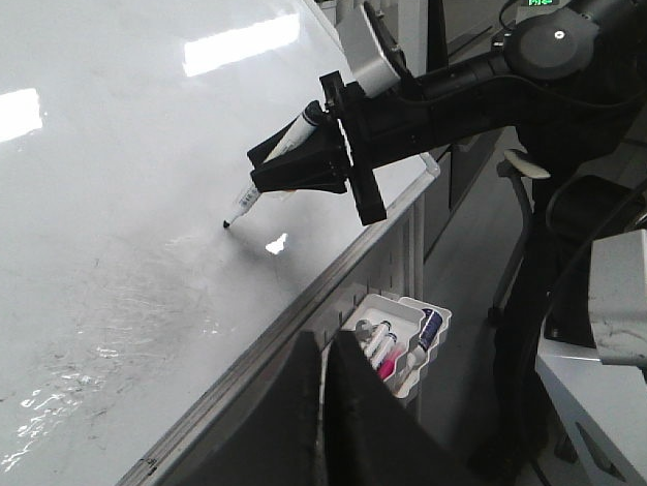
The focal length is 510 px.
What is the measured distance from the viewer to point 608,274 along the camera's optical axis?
210 millimetres

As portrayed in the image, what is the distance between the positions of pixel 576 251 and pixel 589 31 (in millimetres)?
235

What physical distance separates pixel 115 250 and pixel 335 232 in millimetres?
235

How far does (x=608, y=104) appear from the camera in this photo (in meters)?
0.350

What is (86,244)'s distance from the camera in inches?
14.36

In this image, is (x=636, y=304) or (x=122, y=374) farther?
(x=122, y=374)

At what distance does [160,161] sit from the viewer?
1.420ft

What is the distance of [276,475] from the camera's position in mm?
64

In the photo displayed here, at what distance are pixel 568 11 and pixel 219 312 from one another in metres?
0.329

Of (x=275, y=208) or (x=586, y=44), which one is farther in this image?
(x=275, y=208)

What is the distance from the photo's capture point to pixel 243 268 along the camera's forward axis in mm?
445

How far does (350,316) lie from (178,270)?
12.82 inches

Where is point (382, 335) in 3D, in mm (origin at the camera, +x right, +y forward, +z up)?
(76, 654, -117)

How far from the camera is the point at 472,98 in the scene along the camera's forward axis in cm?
34.9

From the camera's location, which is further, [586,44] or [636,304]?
[586,44]

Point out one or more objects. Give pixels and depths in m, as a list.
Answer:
- board (116,151): 0.409 m
- white tray (444,313): 0.783 m

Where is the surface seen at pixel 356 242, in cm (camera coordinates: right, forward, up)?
(3.6, 55.5, 0.1)

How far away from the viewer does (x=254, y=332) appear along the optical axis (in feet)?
1.398
